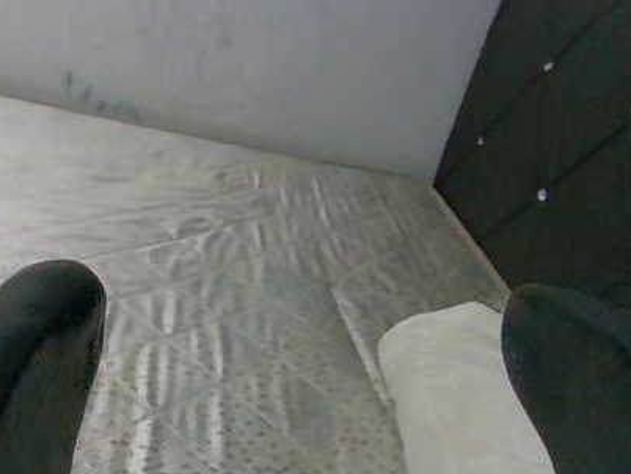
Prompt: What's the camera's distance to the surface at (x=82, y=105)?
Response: Around 52.1 inches.

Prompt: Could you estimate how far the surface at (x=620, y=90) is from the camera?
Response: Looks like 36.4 inches.

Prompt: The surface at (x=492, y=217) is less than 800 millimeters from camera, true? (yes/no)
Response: No.

